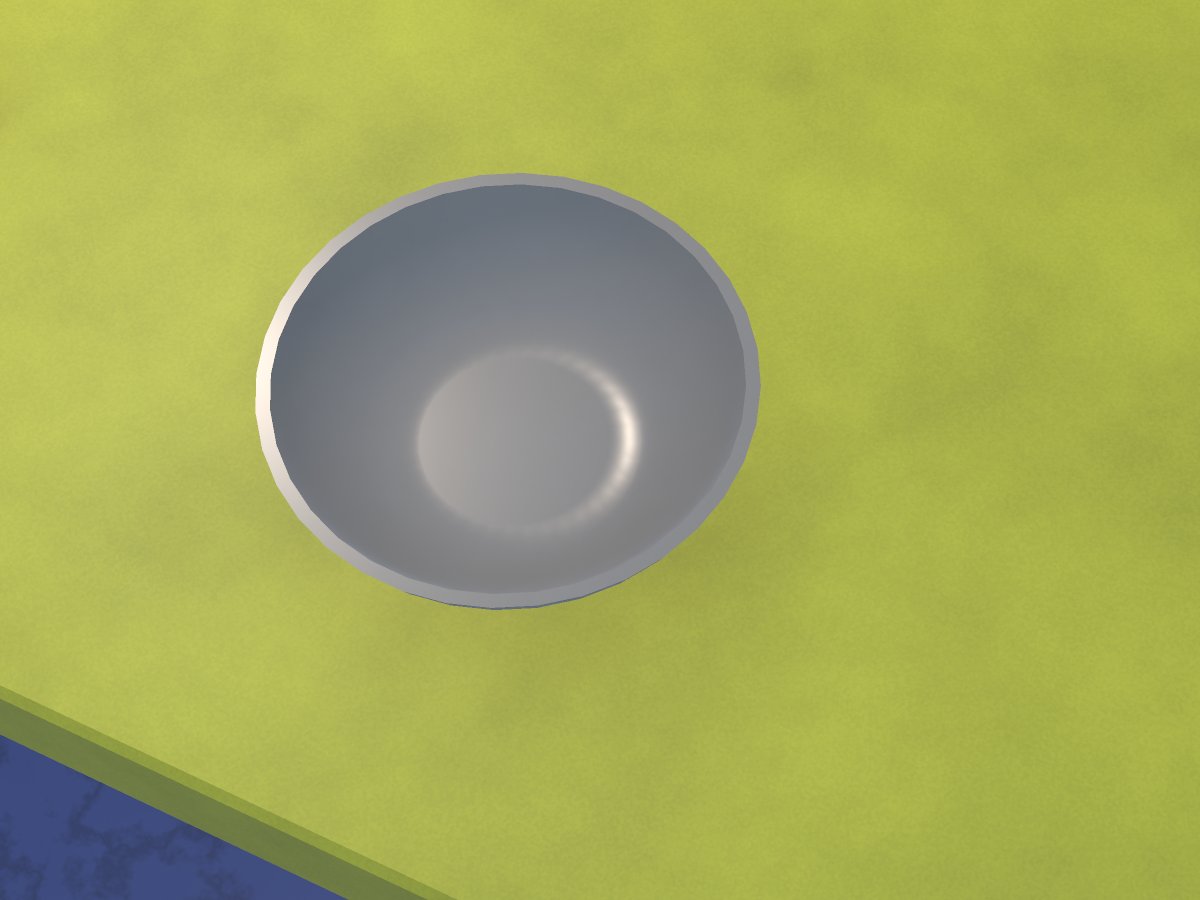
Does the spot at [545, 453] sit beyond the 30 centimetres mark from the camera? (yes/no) yes
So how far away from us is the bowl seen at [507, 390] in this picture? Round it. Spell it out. fifty-five centimetres
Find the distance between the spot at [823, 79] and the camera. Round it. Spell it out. fifty-nine centimetres
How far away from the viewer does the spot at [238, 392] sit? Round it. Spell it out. fifty-five centimetres
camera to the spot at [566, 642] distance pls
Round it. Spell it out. fifty-two centimetres
